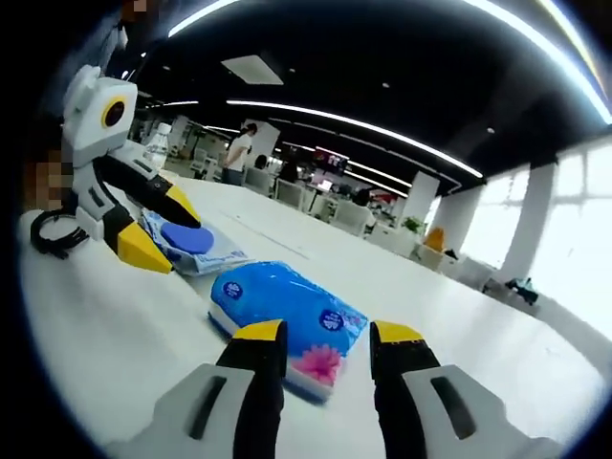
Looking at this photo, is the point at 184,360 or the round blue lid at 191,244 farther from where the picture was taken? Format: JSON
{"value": "round blue lid at 191,244"}

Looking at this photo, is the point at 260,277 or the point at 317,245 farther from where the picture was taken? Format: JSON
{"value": "point at 317,245"}

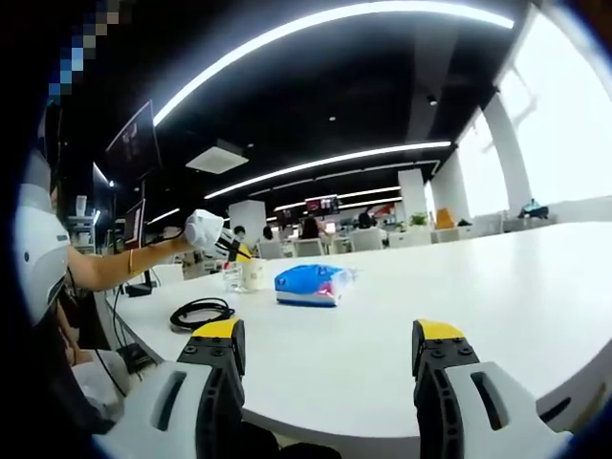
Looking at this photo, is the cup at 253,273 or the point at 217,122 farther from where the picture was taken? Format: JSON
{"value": "point at 217,122"}

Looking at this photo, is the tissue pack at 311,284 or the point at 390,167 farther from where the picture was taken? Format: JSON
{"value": "point at 390,167"}

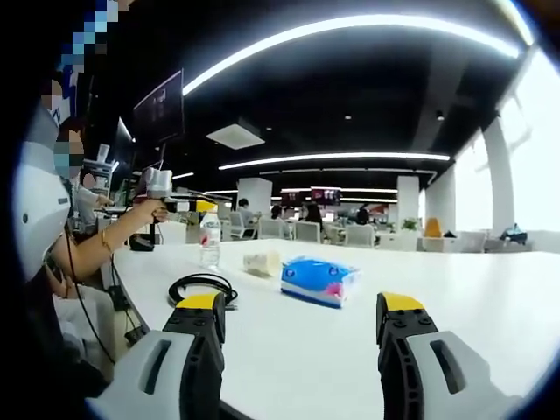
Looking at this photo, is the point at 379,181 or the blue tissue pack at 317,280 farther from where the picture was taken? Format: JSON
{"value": "point at 379,181"}

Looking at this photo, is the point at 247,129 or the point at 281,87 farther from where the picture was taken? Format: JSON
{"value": "point at 247,129"}

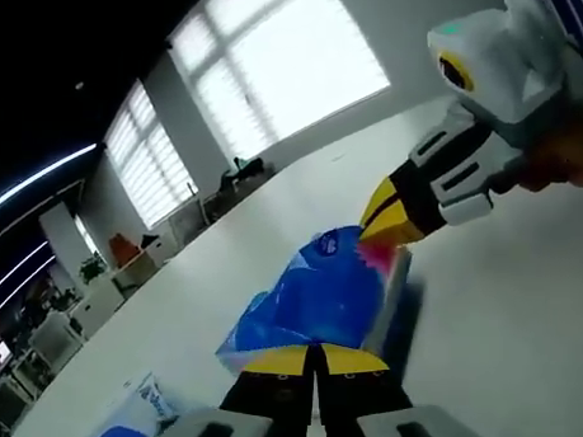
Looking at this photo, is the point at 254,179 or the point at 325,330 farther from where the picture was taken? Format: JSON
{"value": "point at 254,179"}

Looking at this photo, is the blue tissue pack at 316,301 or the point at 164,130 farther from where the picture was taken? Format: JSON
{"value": "point at 164,130"}

